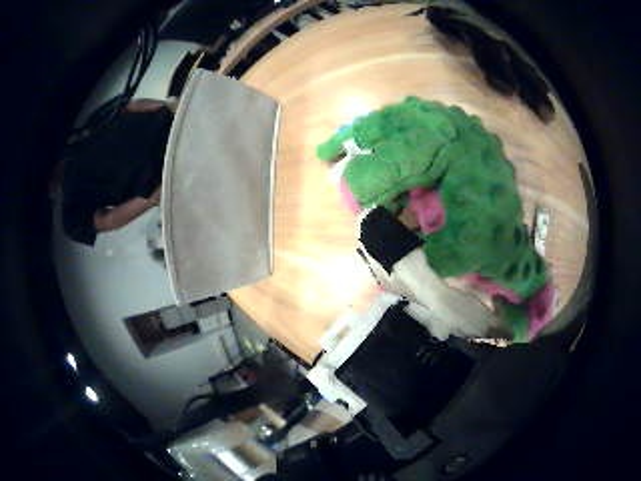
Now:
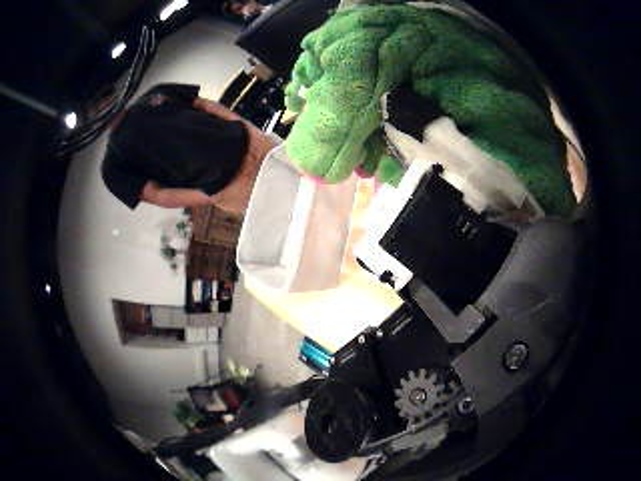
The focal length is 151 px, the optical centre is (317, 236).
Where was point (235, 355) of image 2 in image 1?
[248, 333]
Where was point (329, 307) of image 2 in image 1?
[272, 301]
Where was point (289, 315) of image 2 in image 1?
[246, 307]
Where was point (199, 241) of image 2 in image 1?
hidden
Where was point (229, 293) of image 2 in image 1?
hidden
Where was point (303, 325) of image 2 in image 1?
[259, 318]
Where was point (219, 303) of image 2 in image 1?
hidden
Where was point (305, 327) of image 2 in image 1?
[260, 321]
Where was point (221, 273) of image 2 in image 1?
hidden
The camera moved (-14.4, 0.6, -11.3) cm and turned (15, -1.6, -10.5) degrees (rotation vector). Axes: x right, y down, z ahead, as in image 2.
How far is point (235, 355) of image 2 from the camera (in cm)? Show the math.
Same point in image 1: (248, 333)
Lens distortion: too large to triangulate
Depth ≈ 209.5 cm
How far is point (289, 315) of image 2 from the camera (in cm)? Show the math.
Same point in image 1: (246, 307)
Lens distortion: too large to triangulate
Depth ≈ 44.1 cm
